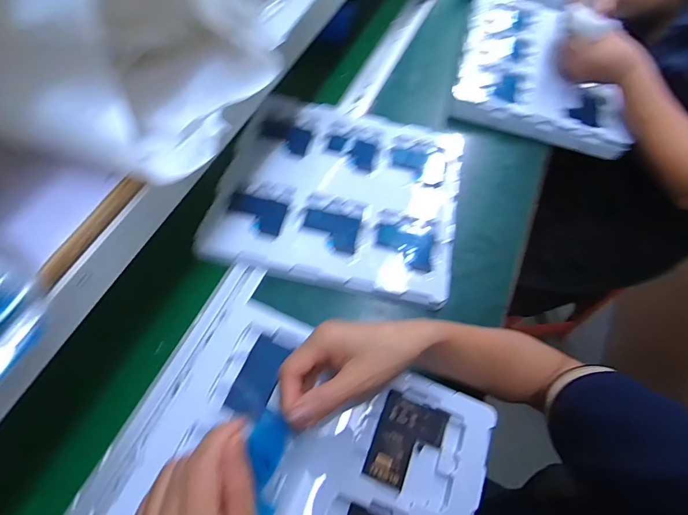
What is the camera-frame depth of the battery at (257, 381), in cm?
37.0
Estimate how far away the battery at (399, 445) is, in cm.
35.0
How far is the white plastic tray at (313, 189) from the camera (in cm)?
53.6
